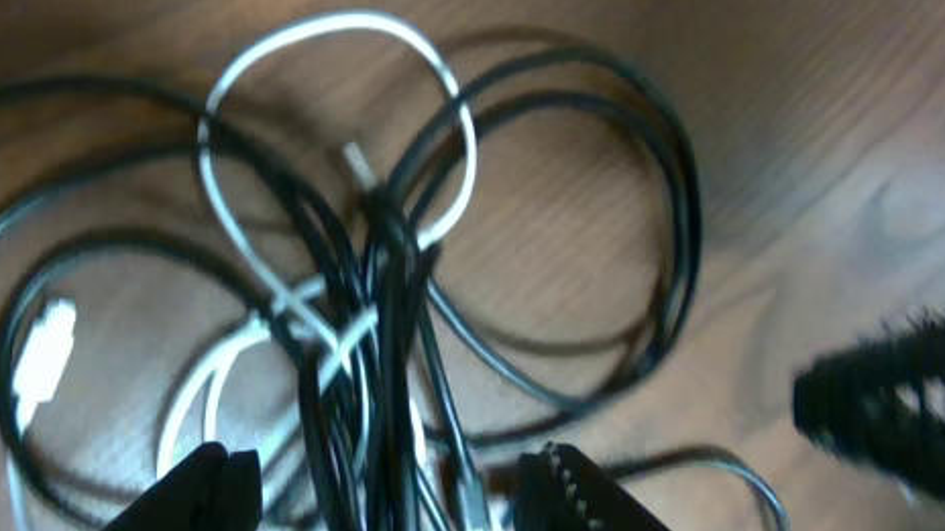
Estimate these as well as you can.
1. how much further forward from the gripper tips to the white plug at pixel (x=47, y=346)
Roughly 7.6 centimetres ahead of the tips.
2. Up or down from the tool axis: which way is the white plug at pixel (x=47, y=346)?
Move the gripper down.
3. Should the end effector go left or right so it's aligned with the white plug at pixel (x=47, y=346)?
I'm going with left.
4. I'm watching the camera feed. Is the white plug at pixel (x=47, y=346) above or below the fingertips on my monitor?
In the image, the white plug at pixel (x=47, y=346) is above the fingertips.
